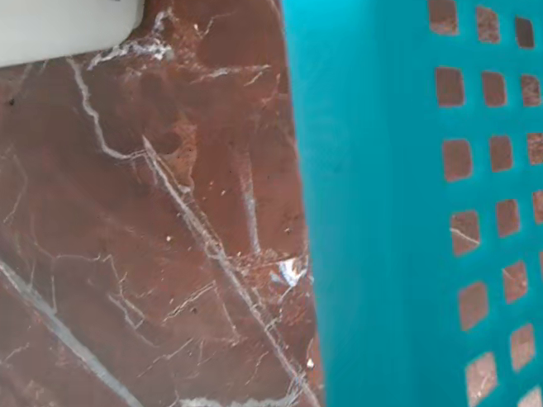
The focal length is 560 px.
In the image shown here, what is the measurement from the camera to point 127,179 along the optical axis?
0.919 feet

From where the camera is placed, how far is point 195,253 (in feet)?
0.84

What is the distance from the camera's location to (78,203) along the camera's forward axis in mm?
304

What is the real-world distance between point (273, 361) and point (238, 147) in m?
0.08

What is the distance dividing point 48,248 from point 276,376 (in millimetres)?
146

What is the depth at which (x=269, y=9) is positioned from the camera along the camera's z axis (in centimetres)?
21.7

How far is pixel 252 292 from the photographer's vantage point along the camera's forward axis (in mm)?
237

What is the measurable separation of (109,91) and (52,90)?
0.137 feet

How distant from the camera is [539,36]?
0.10 m

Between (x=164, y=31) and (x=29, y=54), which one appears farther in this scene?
(x=164, y=31)

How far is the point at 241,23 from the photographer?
22.7cm

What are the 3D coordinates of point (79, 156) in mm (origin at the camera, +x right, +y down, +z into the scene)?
(-84, -22, 301)

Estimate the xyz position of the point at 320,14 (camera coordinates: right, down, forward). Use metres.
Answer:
(0.006, -0.023, 0.074)

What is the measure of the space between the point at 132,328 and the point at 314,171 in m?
0.23

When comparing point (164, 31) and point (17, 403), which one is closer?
point (164, 31)

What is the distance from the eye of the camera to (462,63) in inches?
3.32
